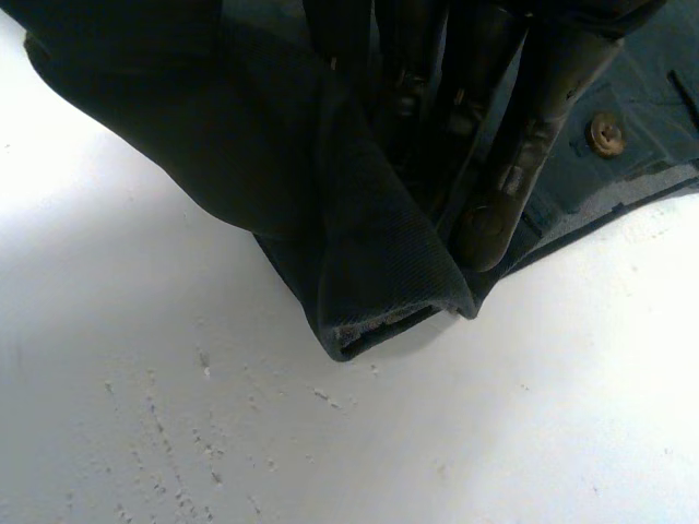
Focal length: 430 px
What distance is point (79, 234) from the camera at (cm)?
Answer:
about 10.5cm
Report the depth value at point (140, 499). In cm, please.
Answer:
about 9.2cm
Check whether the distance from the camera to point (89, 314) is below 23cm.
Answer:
yes
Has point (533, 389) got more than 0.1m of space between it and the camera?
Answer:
yes
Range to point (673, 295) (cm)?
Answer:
about 17.7cm
